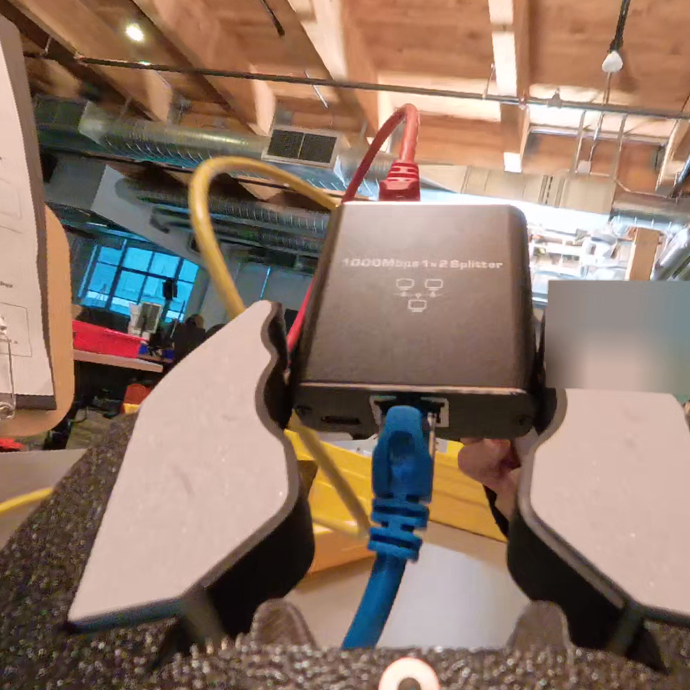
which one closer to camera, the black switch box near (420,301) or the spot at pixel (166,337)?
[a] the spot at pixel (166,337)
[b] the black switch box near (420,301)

[b] the black switch box near (420,301)

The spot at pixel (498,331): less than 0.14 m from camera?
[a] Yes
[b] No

[a] Yes

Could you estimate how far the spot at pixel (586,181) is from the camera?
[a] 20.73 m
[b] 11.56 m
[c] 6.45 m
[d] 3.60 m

[d] 3.60 m

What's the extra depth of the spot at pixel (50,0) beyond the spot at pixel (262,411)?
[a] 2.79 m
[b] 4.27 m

[b] 4.27 m

